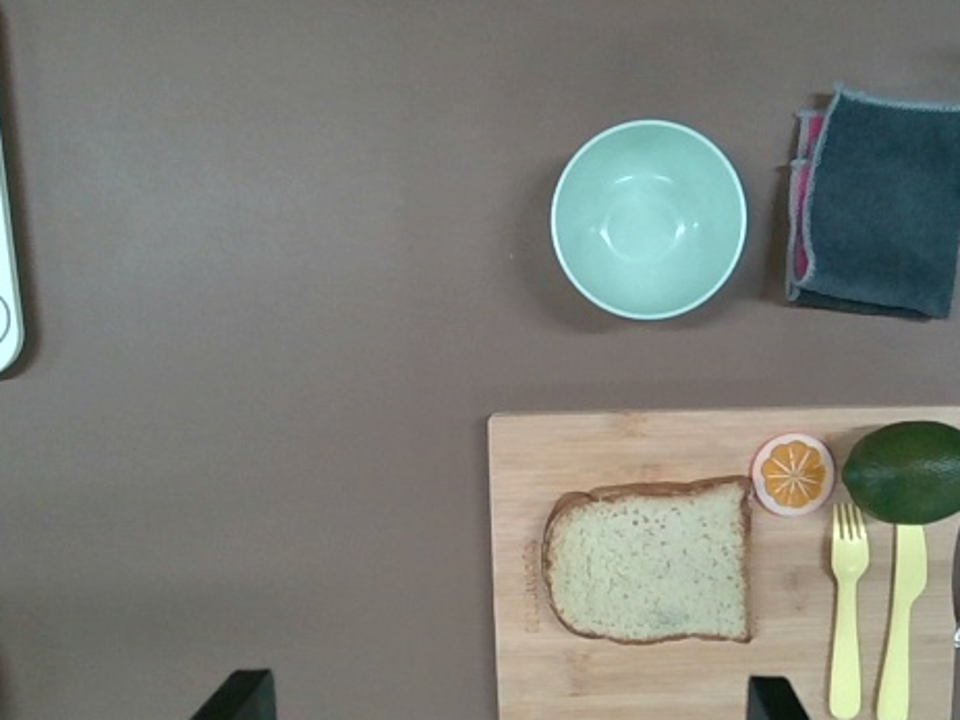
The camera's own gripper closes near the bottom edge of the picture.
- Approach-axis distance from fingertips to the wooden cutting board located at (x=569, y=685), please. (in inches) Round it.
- around 15 in
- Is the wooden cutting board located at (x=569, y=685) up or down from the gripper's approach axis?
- down
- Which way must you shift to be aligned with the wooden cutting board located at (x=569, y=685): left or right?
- right
